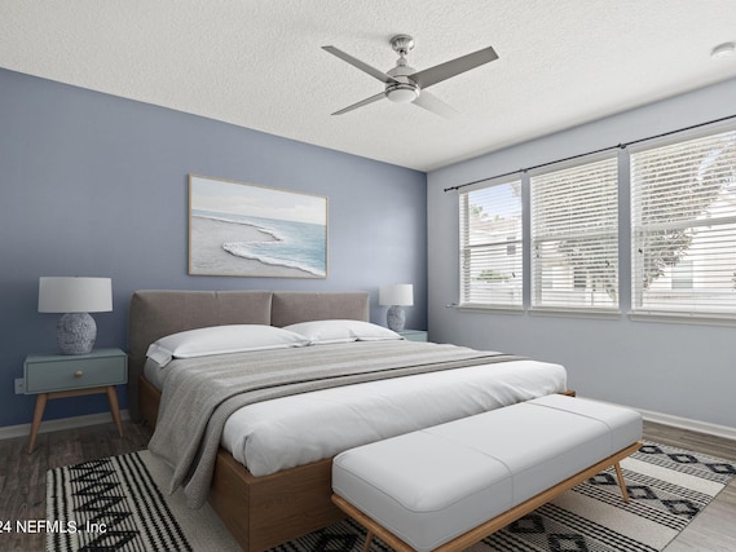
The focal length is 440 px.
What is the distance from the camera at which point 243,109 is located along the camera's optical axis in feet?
12.0

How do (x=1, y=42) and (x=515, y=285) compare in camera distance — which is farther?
(x=515, y=285)

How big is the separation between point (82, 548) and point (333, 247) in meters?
3.28

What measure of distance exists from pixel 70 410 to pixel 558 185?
445 centimetres

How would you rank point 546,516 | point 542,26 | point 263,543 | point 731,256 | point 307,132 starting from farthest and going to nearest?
point 307,132 > point 731,256 > point 542,26 > point 546,516 > point 263,543

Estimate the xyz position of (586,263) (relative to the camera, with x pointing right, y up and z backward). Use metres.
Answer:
(1.96, 0.12, -3.90)

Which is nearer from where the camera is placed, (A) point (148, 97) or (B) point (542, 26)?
(B) point (542, 26)

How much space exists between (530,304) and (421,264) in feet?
5.02

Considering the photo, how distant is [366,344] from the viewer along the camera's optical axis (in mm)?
3571

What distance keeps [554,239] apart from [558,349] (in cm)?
103

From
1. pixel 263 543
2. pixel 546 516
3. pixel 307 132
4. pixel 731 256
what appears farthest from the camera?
pixel 307 132

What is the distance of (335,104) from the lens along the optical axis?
3538 millimetres

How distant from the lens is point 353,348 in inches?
131

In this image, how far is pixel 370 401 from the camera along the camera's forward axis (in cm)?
194

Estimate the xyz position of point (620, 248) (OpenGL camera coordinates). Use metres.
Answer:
(2.11, 0.23, -3.64)

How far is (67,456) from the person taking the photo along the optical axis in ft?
8.88

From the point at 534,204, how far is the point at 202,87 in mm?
3137

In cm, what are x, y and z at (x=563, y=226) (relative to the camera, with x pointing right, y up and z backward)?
(183, 46, -408)

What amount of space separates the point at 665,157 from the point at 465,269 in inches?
87.8

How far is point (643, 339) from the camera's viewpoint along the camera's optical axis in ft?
11.4

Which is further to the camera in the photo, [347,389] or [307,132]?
[307,132]

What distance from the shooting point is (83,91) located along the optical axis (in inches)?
131

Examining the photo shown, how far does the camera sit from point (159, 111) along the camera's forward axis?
3.64 metres
